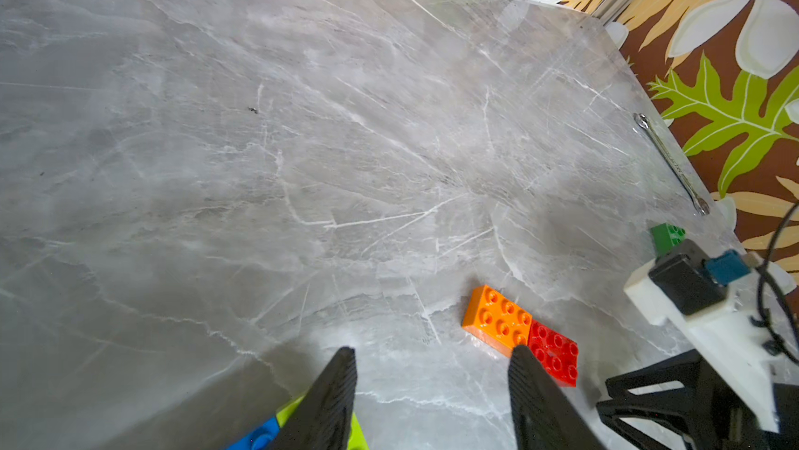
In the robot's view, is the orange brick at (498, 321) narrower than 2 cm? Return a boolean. false
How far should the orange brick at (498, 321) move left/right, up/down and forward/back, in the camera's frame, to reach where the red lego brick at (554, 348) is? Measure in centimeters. right by 4.7 cm, down by 2.4 cm and forward by 1.0 cm
